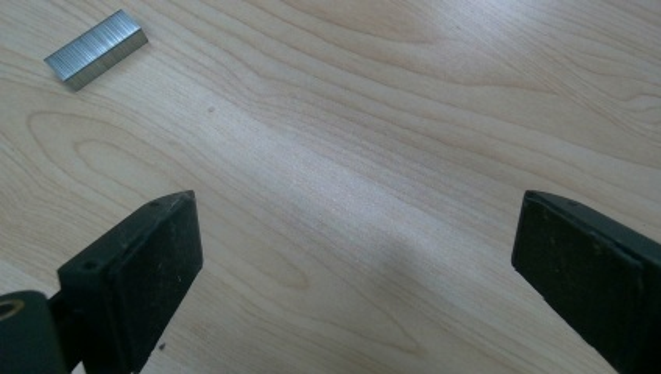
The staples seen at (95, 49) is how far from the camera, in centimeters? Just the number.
13.2
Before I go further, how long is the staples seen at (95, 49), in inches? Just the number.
1.4
